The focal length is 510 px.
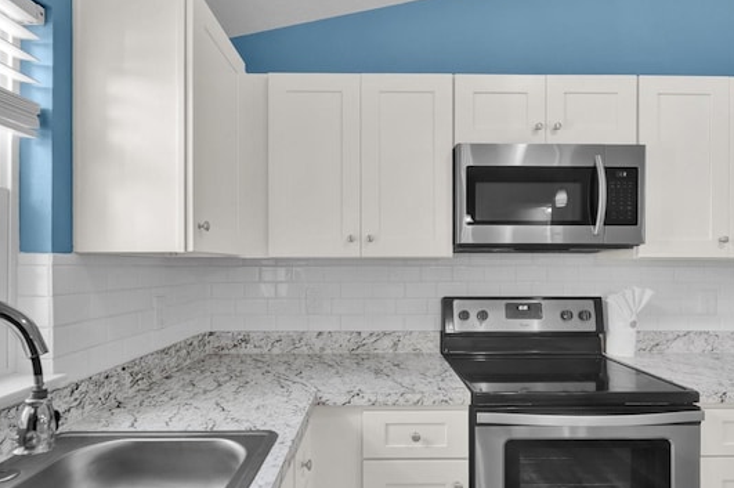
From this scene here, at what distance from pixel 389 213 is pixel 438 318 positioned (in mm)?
628

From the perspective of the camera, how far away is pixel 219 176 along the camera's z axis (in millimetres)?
1690

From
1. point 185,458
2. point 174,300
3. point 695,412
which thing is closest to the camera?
point 185,458

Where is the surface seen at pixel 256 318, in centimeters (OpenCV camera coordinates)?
(-53, 36, 243)

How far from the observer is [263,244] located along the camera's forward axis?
2.10 m

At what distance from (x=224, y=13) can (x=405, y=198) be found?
1.17 metres

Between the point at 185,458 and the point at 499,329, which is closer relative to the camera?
the point at 185,458

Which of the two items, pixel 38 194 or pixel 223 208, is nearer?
pixel 38 194

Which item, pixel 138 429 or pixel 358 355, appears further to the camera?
pixel 358 355

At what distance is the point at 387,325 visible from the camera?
2411 mm

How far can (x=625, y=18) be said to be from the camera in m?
2.50

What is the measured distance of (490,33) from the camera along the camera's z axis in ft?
8.20

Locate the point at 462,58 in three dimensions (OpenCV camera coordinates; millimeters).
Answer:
(465, -900, 2494)

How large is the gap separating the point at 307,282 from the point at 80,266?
111 centimetres

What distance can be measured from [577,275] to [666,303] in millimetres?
460

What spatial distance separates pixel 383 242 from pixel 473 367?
2.13 feet

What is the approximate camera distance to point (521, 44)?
250 centimetres

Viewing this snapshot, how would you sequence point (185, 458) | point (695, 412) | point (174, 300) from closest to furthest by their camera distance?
point (185, 458) → point (695, 412) → point (174, 300)

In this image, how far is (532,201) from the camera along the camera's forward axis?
205 cm

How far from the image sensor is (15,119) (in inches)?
50.0

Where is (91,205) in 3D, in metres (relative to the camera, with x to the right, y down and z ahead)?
(-0.78, -0.11, 1.46)

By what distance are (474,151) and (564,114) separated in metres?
0.44

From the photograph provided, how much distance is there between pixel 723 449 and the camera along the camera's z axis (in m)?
1.75
